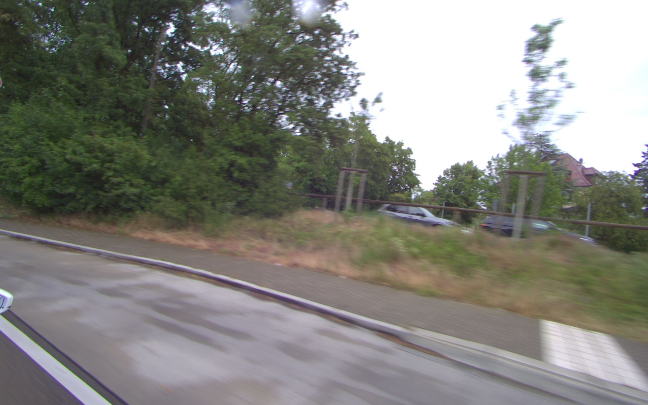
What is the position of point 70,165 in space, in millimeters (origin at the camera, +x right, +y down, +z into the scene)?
(-7836, -1356, 10228)

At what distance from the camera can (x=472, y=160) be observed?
190 feet

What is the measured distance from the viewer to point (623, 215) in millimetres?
34747

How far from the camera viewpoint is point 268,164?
12.3 m

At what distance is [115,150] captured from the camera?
10.3m

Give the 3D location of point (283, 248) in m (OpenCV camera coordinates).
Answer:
(-1.24, 1.06, 9.80)

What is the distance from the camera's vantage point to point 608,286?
7.08 m

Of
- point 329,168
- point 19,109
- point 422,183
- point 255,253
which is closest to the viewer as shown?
point 255,253

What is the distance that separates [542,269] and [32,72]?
17422 mm

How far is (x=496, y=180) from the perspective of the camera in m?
31.6

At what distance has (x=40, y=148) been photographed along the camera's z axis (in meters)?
9.99

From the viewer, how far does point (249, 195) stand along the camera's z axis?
478 inches

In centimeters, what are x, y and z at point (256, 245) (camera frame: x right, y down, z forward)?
(-202, 96, 972)

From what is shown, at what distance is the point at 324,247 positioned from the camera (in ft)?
31.3

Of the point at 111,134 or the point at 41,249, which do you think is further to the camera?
the point at 111,134

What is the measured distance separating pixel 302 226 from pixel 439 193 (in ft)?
168

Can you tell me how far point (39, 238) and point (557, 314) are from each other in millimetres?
10990

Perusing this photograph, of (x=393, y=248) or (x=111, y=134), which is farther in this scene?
(x=111, y=134)

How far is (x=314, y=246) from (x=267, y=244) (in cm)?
148

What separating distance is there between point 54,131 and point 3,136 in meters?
1.54

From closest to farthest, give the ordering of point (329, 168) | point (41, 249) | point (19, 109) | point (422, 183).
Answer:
1. point (41, 249)
2. point (19, 109)
3. point (329, 168)
4. point (422, 183)

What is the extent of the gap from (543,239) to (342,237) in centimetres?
545

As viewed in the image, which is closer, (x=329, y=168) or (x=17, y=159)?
(x=17, y=159)
